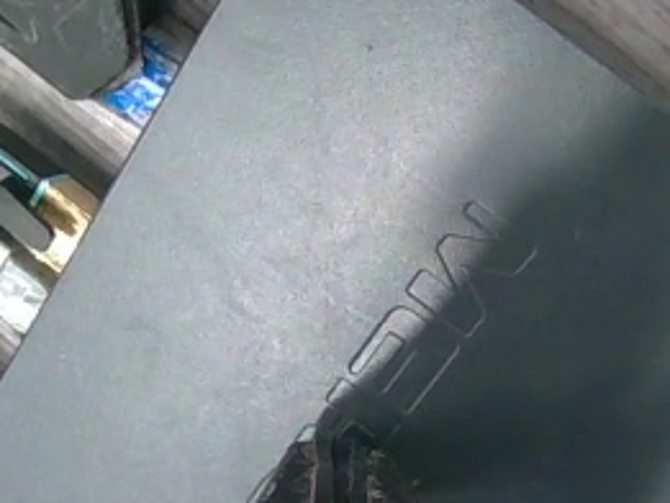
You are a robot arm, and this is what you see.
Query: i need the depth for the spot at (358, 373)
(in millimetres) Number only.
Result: 147
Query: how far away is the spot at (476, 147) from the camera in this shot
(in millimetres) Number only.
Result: 137
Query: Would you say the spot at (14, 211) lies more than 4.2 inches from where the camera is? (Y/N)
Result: Y
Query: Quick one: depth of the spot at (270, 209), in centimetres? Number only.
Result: 14.6
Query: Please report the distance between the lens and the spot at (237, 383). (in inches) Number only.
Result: 6.0
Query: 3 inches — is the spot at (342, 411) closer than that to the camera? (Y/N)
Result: N
